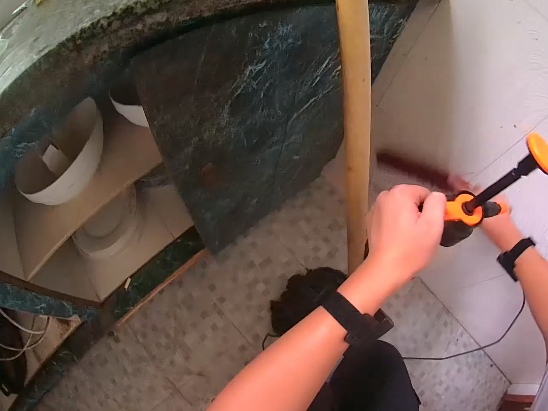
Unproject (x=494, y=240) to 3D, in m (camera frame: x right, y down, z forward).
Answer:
(0.407, 0.062, 0.352)

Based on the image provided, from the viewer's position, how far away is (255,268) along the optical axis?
802mm

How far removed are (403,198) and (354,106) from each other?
11.0 centimetres

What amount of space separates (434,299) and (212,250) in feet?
2.615

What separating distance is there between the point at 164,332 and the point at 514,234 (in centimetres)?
93.6

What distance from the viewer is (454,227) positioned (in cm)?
24.6

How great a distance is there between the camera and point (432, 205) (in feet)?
0.694

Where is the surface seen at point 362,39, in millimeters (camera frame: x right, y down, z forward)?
(76, -162, 201)

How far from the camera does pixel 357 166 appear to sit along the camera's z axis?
1.002 feet

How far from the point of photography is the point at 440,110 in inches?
17.73

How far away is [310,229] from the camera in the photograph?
88.4cm

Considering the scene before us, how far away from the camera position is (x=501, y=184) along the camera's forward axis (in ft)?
0.608

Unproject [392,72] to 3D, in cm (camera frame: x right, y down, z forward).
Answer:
(25.6, -31.2, 49.6)

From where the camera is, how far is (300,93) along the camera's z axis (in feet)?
1.235

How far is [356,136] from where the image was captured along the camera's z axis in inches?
10.93

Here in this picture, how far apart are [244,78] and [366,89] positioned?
138 mm

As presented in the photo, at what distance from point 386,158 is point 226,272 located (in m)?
0.578
